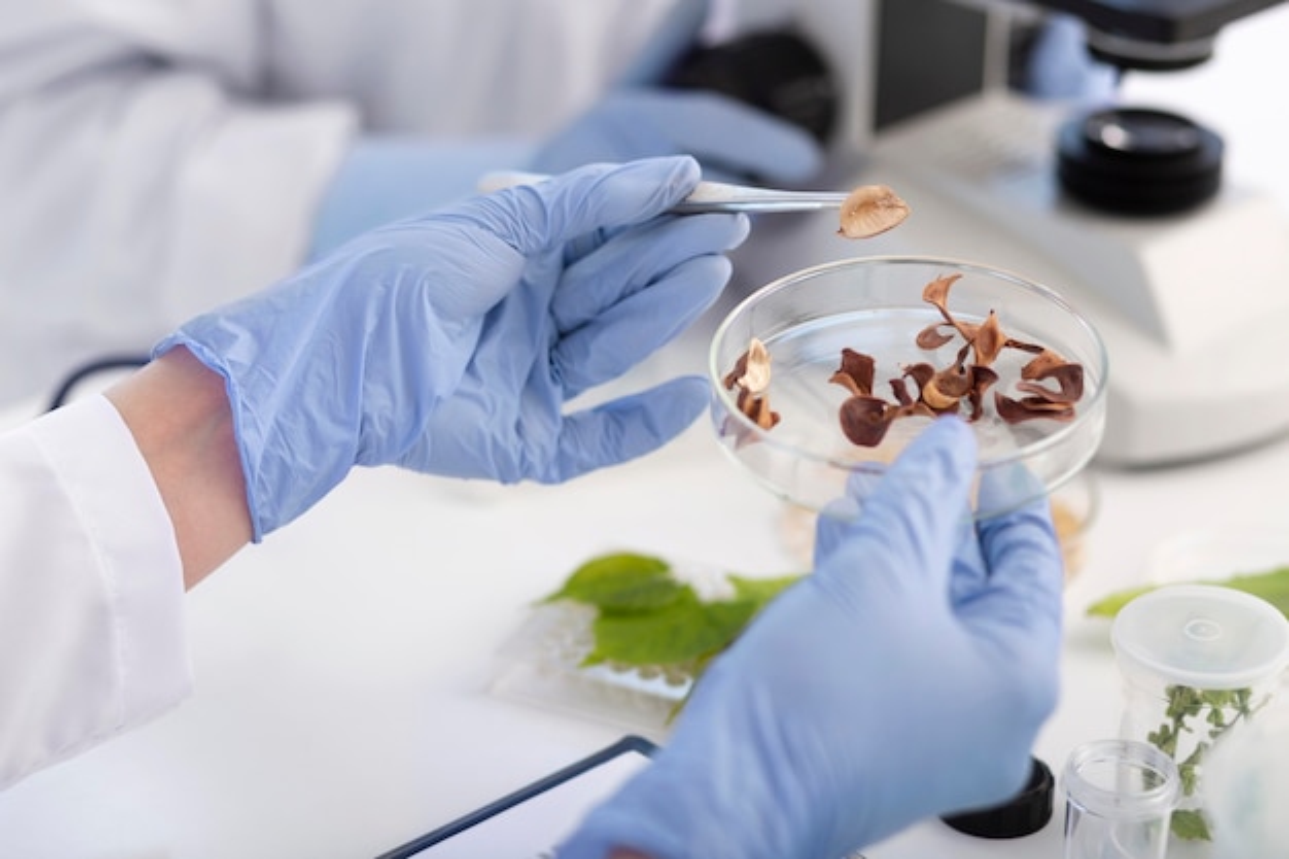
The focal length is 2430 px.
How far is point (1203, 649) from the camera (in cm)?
66.7
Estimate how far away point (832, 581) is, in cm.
61.2
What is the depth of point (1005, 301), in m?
0.713
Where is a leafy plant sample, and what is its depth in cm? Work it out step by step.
Pixel: (662, 612)
Edges: (544, 600), (793, 581)
Span in the image = √((793 − 544)² + (600 − 581)²) = 250 px
Real span ≈ 8.0 cm
Distance from the camera = focal length × real span / span in the image = 2430 × 8.0 / 250 = 77.8 cm
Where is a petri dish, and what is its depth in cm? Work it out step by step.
Pixel: (894, 347)
Edges: (709, 375), (1104, 380)
Span in the image = √((1104 − 709)² + (380 − 375)²) = 395 px
Real span ≈ 11.5 cm
Distance from the camera = focal length × real span / span in the image = 2430 × 11.5 / 395 = 70.7 cm
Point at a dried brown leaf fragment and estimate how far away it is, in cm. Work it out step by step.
Pixel: (752, 384)
Edges: (750, 340), (760, 427)
Span in the image = √((760 − 750)² + (427 − 340)²) = 88 px
Real span ≈ 2.5 cm
Distance from the camera = focal length × real span / span in the image = 2430 × 2.5 / 88 = 69.0 cm
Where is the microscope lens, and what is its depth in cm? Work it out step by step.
Pixel: (1143, 132)
Edges: (1086, 126), (1199, 136)
Span in the image = √((1199 − 1086)² + (136 − 126)²) = 113 px
Real span ≈ 4.3 cm
Distance from the camera = focal length × real span / span in the image = 2430 × 4.3 / 113 = 92.5 cm
